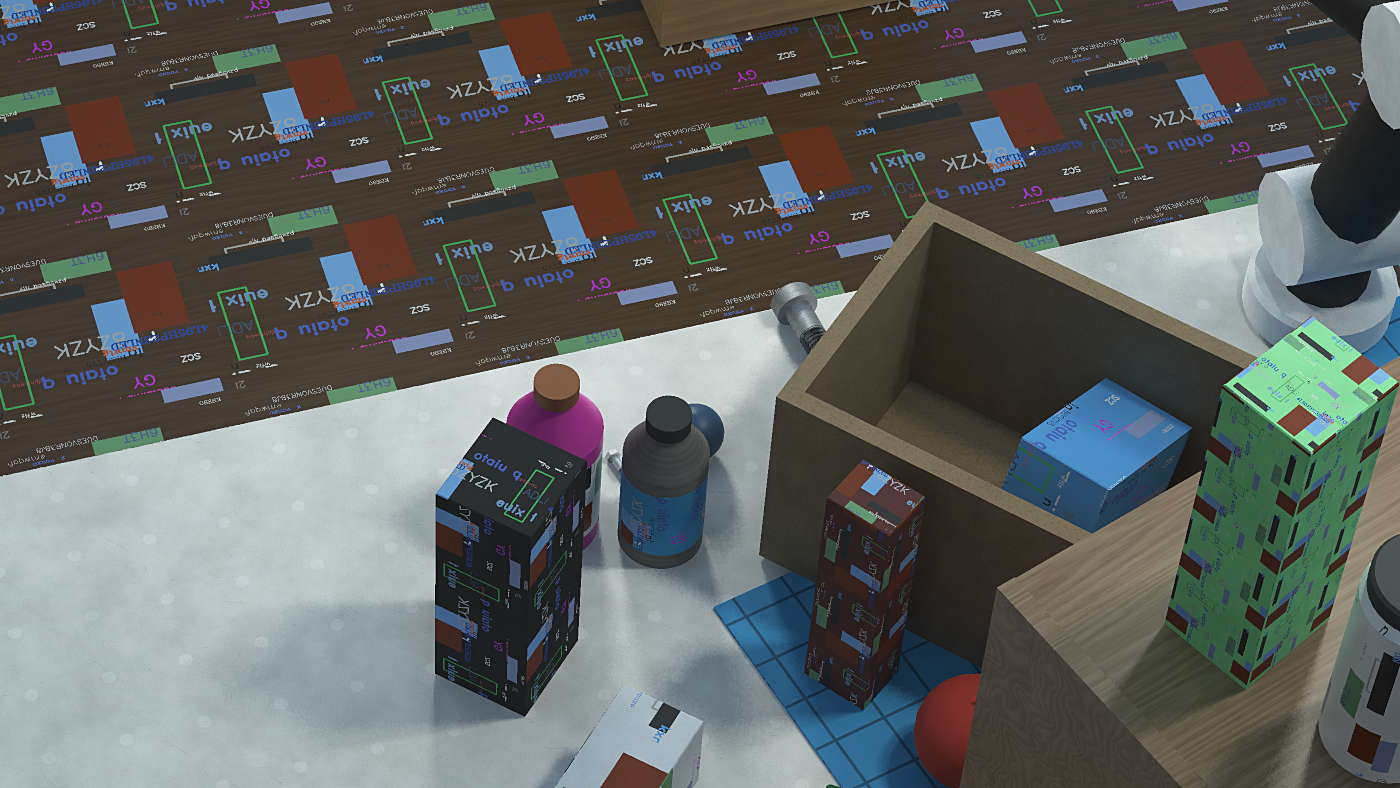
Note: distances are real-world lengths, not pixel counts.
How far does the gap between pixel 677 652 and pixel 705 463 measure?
12.8cm

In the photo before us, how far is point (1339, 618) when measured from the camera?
7.499 feet

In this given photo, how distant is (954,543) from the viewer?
2594 millimetres

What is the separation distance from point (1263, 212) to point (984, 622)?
0.394m

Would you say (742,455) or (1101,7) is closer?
(742,455)

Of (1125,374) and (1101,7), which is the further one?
(1101,7)

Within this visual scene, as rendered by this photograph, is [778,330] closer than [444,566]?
No

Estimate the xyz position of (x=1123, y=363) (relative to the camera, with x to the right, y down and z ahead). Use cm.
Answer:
(28.1, -2.0, 268.5)

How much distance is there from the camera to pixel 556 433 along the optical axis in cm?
262.4

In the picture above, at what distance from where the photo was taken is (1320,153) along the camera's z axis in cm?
383.4

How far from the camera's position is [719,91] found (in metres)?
3.843

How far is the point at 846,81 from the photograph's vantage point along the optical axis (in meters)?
3.859

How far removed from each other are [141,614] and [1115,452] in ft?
2.123

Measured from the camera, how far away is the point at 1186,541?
7.266 feet

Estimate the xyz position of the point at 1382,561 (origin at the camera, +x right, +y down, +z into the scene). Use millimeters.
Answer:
(358, 88, 2124)

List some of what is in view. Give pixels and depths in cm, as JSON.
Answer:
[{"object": "box", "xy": [1098, 457], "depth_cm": 261.2}]

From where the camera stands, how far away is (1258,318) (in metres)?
2.854

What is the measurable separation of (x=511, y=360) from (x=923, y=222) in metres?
0.991
